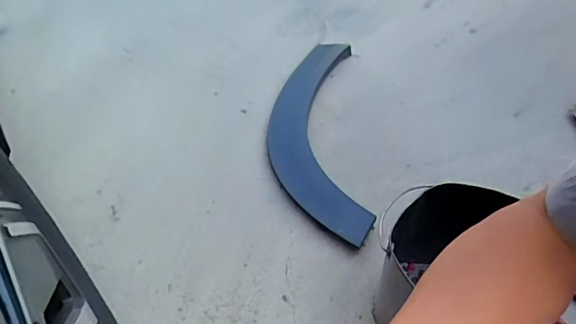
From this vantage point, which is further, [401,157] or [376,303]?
[401,157]

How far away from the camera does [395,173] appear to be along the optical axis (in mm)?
987

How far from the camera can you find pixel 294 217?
894 mm

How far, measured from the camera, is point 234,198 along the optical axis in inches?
36.91

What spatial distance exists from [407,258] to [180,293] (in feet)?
1.360

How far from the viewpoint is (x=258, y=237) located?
86.7 cm

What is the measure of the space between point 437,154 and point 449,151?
0.037m

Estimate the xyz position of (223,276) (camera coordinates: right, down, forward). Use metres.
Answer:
(-0.120, 0.213, 0.813)

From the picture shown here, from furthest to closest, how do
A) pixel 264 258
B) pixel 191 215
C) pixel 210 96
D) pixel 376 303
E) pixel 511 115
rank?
pixel 210 96
pixel 511 115
pixel 191 215
pixel 264 258
pixel 376 303

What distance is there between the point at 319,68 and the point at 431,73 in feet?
1.018

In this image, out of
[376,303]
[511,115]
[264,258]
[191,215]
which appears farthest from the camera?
[511,115]

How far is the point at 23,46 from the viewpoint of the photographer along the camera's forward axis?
4.796ft

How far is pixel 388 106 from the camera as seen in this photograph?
3.810ft

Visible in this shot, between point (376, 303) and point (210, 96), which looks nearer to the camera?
point (376, 303)

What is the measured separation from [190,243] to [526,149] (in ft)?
2.788

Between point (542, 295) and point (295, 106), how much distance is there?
833mm

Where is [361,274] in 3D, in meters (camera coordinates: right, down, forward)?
(0.132, 0.204, 0.796)

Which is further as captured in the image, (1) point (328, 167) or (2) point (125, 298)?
(1) point (328, 167)

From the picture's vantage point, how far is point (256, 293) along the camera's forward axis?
2.578 ft

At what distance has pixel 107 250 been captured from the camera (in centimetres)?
85.6

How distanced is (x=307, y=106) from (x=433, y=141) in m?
0.314

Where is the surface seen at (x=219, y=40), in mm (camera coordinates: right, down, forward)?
(-200, -356, 1291)

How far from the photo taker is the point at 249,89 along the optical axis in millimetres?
1207
